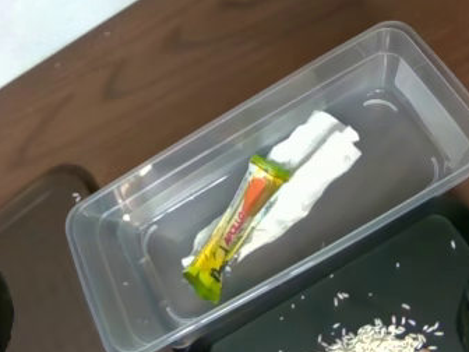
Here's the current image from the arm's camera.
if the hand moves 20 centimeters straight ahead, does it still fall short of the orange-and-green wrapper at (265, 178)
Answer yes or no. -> yes
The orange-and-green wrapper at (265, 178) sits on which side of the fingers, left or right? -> right
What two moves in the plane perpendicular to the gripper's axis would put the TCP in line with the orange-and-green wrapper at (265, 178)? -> right by 3.2 centimeters / down by 13.1 centimeters
